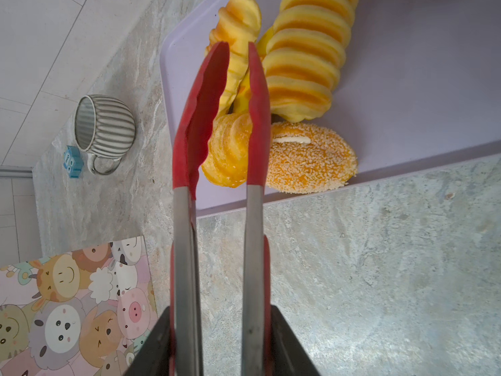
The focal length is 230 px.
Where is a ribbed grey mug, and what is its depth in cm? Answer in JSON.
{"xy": [104, 123], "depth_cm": 36.2}
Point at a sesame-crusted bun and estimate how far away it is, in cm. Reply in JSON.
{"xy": [314, 162], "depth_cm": 19.3}
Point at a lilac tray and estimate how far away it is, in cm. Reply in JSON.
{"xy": [444, 95], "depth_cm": 17.9}
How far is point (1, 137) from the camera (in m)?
0.62
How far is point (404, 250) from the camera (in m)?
0.20
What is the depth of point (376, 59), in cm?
20.4
